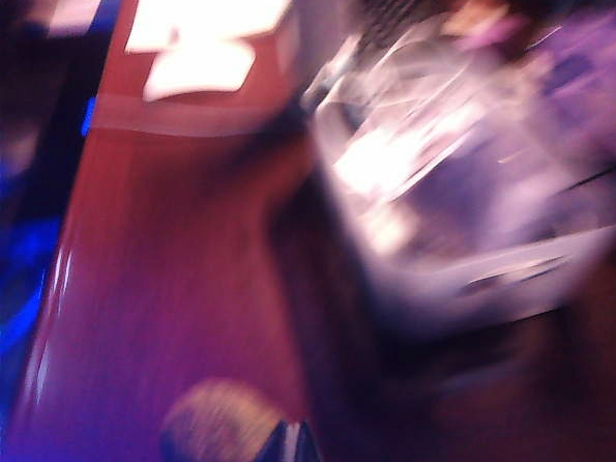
| Wrist-cam up/down from the gripper axis toward the kiwi at [212, 433] | down |
| the box at [466, 205] sideways correction | right 0.08 metres |
| the box at [466, 205] along-axis offset from the gripper tips | 0.20 metres |
| distance from camera to the kiwi at [212, 433] | 0.23 metres |
| the kiwi at [212, 433] L-R distance from jaws | left 0.05 metres |
